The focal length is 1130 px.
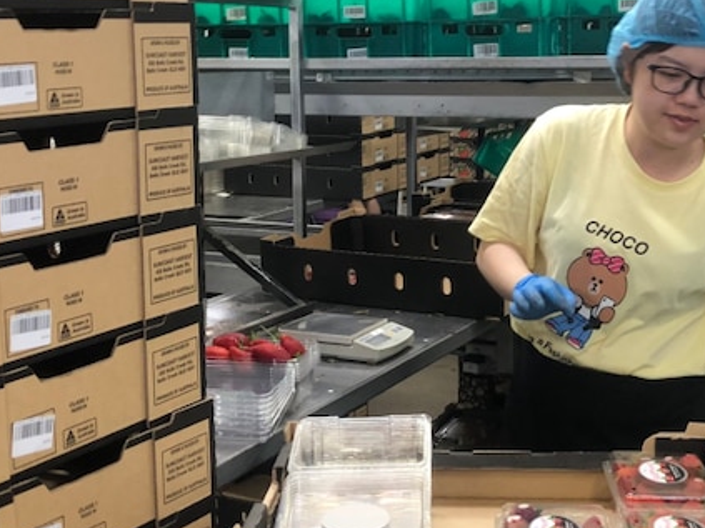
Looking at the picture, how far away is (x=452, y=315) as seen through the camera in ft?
9.61

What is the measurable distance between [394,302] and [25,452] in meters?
1.69

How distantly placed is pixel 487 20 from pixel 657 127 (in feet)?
5.92

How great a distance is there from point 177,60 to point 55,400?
493mm

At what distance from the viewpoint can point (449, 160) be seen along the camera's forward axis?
7984 millimetres

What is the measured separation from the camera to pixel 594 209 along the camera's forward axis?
1.89 meters

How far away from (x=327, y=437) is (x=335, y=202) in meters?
3.80

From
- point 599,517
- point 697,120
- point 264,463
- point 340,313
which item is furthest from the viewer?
point 340,313

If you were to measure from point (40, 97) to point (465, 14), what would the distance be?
7.70 feet

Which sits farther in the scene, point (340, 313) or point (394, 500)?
point (340, 313)

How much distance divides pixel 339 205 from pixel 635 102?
346 cm

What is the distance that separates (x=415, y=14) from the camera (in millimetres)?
3642

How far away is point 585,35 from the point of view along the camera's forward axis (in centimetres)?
337

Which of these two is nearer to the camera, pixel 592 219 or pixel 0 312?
pixel 0 312

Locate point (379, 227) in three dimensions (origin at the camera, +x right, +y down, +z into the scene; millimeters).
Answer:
(84, -113, 3501)

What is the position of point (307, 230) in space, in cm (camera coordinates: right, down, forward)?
(-15, -11, 386)

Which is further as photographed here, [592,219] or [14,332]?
[592,219]

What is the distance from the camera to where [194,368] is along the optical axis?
1.66 m

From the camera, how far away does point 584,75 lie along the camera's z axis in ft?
11.3

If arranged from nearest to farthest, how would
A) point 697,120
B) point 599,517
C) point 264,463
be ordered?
point 599,517 < point 697,120 < point 264,463

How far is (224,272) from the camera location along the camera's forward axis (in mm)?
3455

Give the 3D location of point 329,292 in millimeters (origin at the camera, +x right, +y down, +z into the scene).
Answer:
(-62, 78, 3122)

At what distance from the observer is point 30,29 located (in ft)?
4.58
